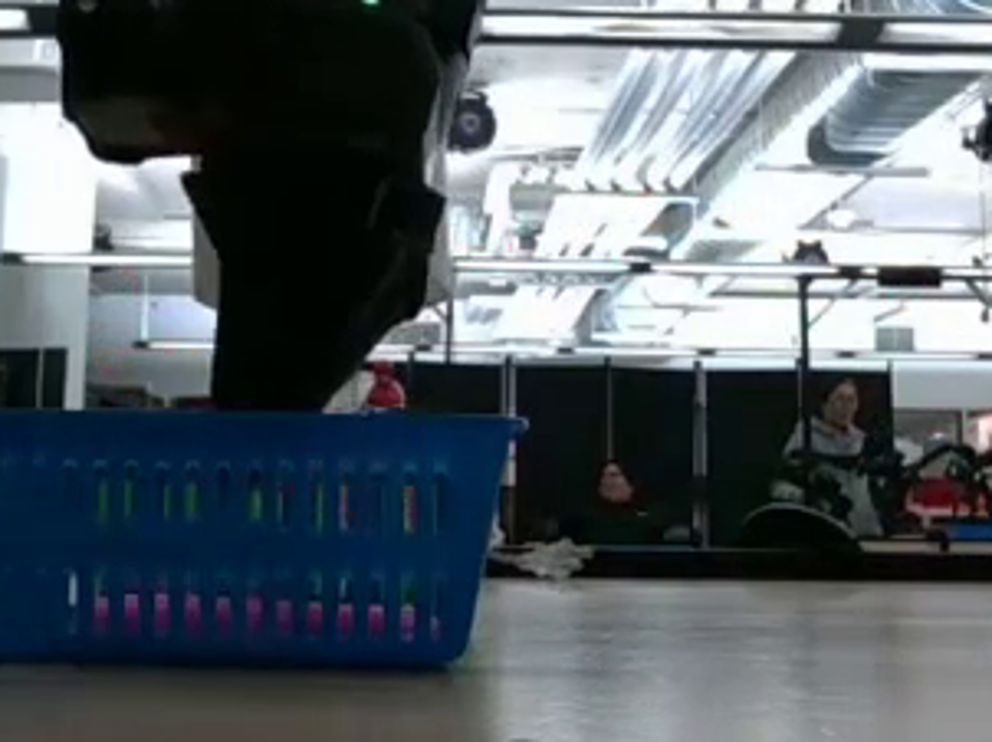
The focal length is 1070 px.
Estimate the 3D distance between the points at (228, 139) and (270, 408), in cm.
9.7
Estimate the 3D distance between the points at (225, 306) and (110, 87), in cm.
7.0
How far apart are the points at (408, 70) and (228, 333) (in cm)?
9.3
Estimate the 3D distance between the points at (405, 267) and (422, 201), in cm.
5.0
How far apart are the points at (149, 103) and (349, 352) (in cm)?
9.1
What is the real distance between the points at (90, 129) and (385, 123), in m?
0.139
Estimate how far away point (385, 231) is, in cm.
26.7
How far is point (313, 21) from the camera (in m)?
0.222
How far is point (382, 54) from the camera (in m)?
0.221
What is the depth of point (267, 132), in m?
0.275
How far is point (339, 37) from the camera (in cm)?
22.2
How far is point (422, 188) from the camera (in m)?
0.309
